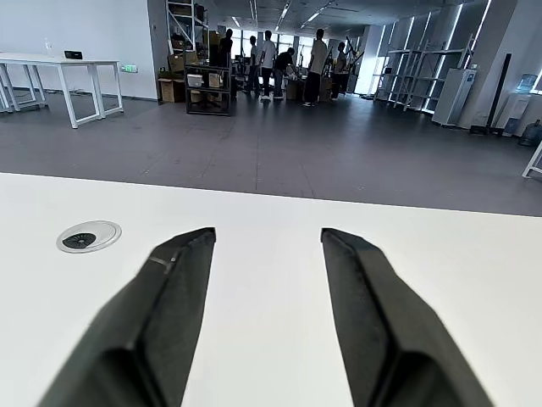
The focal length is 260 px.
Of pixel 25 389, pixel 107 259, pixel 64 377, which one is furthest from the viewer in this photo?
pixel 107 259

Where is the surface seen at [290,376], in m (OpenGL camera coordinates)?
(0.014, -0.113, -0.183)

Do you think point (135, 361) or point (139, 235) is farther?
point (139, 235)

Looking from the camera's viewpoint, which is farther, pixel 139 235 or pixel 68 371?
pixel 139 235

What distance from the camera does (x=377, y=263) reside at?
68 millimetres

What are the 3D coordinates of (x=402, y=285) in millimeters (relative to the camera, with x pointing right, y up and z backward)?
(32, -16, -62)

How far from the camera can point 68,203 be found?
33.9cm

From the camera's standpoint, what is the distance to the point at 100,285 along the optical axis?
0.760ft

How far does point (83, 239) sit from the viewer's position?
282 millimetres

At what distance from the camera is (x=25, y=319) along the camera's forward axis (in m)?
0.196

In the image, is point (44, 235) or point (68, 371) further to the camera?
point (44, 235)

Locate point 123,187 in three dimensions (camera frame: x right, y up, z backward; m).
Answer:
(-0.223, 0.044, -0.390)

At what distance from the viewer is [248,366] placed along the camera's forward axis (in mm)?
185

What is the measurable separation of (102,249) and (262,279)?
17.2 cm

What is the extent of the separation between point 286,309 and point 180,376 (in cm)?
17.0

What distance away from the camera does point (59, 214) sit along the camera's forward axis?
12.53 inches

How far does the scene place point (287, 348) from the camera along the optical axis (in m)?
0.201

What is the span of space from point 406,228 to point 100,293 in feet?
1.233

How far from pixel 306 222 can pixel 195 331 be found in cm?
28.7

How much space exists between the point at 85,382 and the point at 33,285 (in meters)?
0.254

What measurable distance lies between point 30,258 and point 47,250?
15 mm

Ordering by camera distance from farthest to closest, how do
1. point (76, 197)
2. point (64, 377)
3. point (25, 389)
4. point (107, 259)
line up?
1. point (76, 197)
2. point (107, 259)
3. point (25, 389)
4. point (64, 377)

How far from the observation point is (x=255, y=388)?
17.4cm
